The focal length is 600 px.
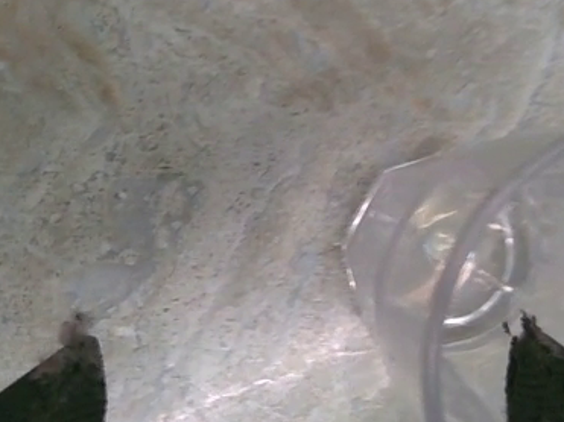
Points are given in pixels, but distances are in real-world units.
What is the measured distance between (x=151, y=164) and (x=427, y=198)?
0.278 ft

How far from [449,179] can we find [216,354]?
3.51 inches

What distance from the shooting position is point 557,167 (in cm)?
19.2

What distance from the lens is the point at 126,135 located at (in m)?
0.171

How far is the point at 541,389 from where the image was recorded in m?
0.083

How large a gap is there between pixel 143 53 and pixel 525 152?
122 mm

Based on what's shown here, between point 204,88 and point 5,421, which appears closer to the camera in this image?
point 5,421

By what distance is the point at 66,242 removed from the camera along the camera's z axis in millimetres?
173

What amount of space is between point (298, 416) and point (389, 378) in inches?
1.23

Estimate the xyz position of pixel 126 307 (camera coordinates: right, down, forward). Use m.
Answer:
(-0.045, 0.028, 0.178)

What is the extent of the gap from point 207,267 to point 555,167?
117 mm

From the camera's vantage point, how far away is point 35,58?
0.540 feet

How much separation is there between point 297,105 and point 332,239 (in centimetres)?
4.2

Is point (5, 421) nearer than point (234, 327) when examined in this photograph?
Yes

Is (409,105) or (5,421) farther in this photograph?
(409,105)

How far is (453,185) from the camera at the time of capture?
186 millimetres

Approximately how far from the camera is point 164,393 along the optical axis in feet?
0.600

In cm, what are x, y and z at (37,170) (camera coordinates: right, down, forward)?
(-6.9, -1.1, 16.9)

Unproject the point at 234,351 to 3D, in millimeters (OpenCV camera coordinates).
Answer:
(-14, 42, 184)

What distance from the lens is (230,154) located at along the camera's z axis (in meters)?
0.176

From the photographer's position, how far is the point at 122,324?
0.585ft
